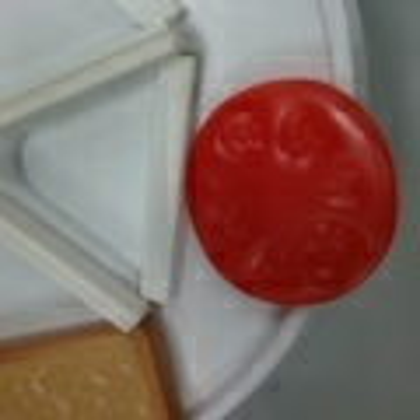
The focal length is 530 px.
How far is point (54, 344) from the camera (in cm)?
18.6
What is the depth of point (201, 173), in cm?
16.5
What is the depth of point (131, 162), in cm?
17.4
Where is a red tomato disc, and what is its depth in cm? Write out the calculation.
Location: (292, 187)
Opposite edges: (292, 82), (292, 306)
Size in the image = 306 - 82 = 224 px
Physical size ≈ 6.7 cm
Distance from the camera = focal length * physical size / size in the image = 530 * 6.7 / 224 = 15.9 cm
